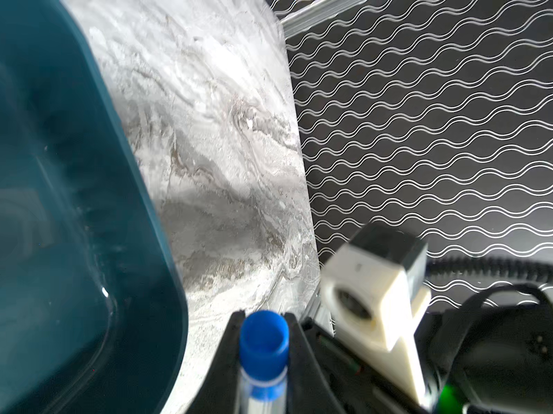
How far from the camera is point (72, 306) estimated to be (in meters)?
0.154

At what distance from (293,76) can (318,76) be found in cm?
8.1

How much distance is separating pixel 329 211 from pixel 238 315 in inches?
25.80

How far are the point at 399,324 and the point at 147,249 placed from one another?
5.95 inches

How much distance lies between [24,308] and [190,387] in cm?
17.2

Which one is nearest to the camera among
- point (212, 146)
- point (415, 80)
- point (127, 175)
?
point (127, 175)

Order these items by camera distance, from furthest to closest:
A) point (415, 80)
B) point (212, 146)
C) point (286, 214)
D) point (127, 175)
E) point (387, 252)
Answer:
point (415, 80) > point (286, 214) > point (212, 146) > point (127, 175) > point (387, 252)

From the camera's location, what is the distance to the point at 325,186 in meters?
0.719

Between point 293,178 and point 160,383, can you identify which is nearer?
point 160,383

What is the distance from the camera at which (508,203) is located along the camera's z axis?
54.6 centimetres

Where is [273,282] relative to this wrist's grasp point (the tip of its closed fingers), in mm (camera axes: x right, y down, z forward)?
(-3, 82, 336)

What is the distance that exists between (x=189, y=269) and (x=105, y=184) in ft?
0.446

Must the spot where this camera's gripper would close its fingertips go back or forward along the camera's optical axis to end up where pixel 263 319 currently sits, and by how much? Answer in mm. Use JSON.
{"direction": "back", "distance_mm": 23}

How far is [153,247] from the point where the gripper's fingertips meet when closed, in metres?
0.096

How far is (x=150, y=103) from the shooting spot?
22.6cm

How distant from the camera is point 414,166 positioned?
614mm

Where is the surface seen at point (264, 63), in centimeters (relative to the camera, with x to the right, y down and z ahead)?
(-2.7, -29.9, 50.3)

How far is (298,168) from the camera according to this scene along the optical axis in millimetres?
641

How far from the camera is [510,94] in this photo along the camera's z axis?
20.55 inches

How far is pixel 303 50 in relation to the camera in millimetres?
699

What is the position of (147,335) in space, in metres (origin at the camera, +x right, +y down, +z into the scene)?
(-0.093, 0.087, 0.167)

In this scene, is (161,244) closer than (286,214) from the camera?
Yes

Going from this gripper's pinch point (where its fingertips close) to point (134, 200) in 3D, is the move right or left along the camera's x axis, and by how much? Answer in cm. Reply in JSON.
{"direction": "left", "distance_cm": 8.6}

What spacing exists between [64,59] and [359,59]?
2.280 ft

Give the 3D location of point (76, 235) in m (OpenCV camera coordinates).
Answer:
(-0.142, 0.019, 0.159)

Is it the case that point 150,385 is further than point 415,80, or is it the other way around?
point 415,80

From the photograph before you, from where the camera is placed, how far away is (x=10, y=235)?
129 mm
